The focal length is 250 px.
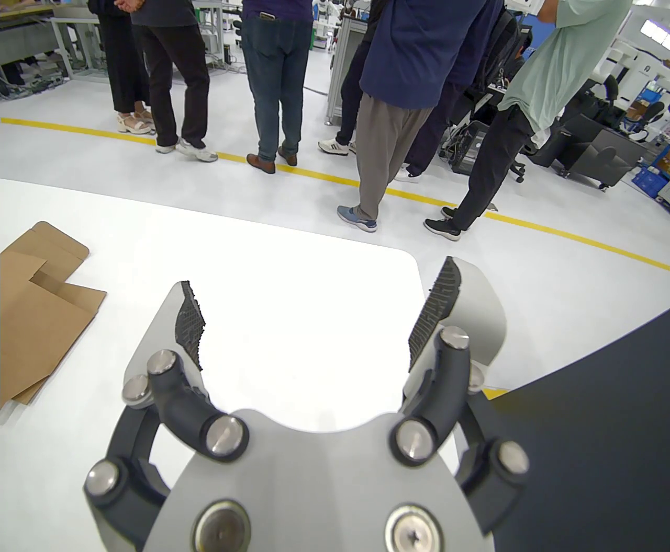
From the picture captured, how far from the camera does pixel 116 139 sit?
6.146ft

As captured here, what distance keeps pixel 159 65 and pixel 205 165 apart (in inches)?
24.26

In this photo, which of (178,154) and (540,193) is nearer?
(178,154)

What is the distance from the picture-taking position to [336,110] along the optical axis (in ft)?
8.373

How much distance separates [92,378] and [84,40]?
4575 mm

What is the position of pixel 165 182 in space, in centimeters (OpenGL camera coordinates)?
(-100.7, 55.8, -159.9)

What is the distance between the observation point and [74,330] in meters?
0.300

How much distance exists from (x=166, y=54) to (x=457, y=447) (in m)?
2.125

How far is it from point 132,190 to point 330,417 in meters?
1.814

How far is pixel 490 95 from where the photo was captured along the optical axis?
7.048ft

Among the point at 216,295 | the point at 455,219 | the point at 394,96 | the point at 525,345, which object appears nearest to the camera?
the point at 216,295

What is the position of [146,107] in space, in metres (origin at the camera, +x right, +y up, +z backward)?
(-1.541, 1.433, -2.140)

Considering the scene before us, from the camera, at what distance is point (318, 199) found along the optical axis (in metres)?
1.712

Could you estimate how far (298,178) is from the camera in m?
1.849

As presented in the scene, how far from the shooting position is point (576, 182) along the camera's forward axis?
284.2cm

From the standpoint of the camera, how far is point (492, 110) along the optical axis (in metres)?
2.252

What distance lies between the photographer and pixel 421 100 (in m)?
1.007

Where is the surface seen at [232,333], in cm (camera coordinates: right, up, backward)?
(-12.2, -8.7, -34.1)

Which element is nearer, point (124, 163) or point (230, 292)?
point (230, 292)

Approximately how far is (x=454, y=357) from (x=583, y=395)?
0.806 m

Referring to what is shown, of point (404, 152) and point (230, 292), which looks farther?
point (404, 152)

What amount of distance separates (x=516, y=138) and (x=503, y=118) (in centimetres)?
11.9

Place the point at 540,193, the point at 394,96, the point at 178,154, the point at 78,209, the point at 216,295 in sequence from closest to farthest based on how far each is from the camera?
the point at 216,295 → the point at 78,209 → the point at 394,96 → the point at 178,154 → the point at 540,193
